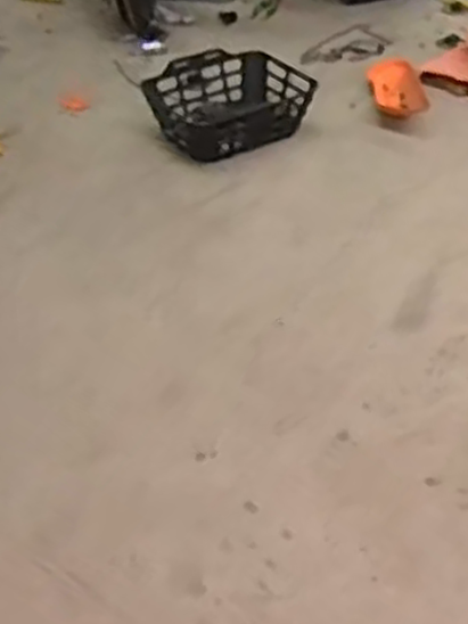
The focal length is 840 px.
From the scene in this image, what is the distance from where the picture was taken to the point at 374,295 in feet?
4.42

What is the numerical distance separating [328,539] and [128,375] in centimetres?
39.0

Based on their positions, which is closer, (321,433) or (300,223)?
(321,433)

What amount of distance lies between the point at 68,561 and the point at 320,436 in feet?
1.17

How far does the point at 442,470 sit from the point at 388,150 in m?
0.89

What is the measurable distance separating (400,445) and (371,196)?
2.131 feet

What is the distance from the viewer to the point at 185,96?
1.81 meters

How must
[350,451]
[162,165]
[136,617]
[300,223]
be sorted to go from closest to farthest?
[136,617]
[350,451]
[300,223]
[162,165]

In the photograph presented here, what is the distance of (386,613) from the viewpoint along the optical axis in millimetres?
900

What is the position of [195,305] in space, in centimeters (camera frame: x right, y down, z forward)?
(-6.1, -0.9, 136.6)

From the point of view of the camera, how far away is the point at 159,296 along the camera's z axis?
1385mm

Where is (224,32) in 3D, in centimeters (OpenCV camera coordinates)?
(-2.1, -72.9, 225.3)

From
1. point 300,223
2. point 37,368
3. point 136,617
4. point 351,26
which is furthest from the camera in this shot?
point 351,26

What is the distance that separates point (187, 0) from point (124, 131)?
2.473 ft

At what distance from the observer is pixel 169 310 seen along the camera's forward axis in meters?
1.35

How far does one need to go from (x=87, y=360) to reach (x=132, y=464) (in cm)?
19.8

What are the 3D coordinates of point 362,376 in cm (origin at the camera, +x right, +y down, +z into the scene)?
(18.7, 9.4, 120.2)

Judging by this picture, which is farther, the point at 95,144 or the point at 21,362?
the point at 95,144

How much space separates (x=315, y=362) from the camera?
48.40 inches

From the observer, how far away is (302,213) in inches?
61.40

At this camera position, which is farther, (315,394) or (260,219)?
(260,219)

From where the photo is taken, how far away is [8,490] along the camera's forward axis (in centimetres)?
110.0

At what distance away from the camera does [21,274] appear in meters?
1.43
